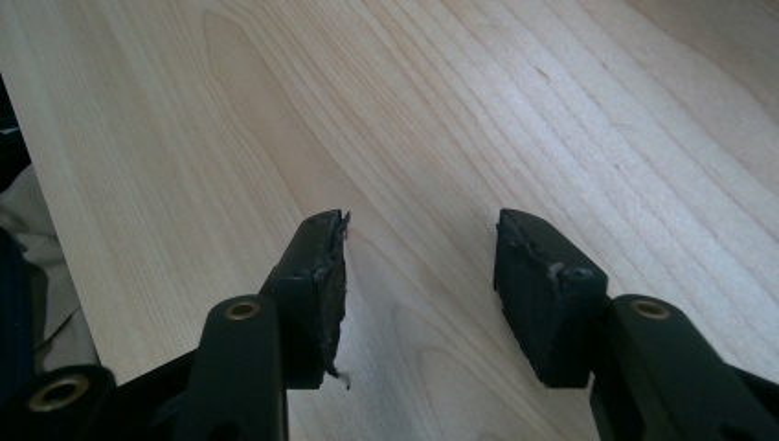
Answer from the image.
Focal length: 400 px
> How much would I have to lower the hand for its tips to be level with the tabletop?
1.6 centimeters.
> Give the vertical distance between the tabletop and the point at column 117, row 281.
0.0 centimeters.
